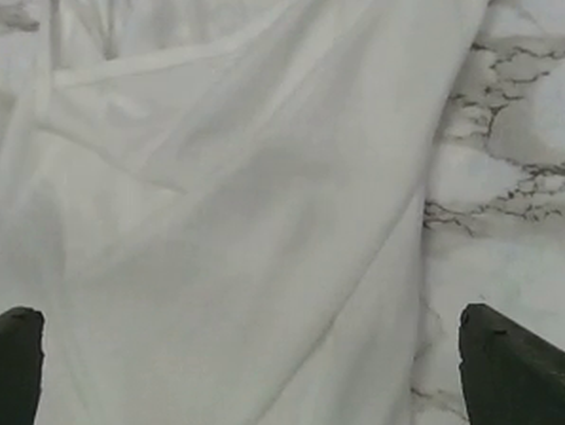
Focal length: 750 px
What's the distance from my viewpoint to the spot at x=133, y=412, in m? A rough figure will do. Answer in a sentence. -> The spot at x=133, y=412 sits about 0.35 meters away.
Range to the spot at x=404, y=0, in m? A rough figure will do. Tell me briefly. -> Somewhere near 0.31 meters.
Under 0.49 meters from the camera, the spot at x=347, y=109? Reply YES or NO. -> YES
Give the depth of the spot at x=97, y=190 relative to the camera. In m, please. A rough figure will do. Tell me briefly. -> Roughly 0.36 meters from the viewpoint.
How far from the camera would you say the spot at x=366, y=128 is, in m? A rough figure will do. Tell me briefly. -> Around 0.31 meters.
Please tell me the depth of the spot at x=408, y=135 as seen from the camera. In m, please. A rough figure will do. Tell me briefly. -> 0.30 meters.
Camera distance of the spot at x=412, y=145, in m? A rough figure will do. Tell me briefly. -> Approximately 0.30 meters.
